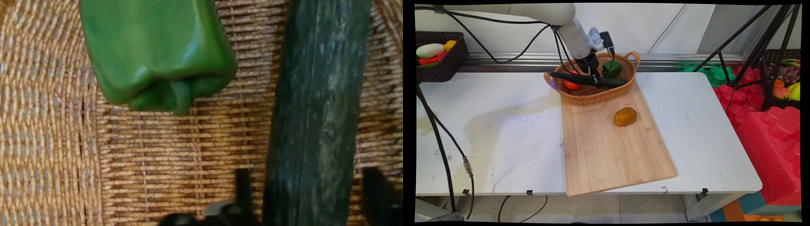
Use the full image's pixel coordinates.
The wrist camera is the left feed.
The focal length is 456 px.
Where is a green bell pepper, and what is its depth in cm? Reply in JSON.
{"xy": [150, 23], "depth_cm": 20.1}
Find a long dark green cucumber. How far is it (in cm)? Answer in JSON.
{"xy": [320, 83], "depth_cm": 19.7}
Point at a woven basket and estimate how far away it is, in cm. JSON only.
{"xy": [56, 157], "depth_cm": 26.1}
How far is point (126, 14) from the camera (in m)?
0.20
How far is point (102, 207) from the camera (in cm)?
26.7
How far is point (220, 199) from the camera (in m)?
0.26
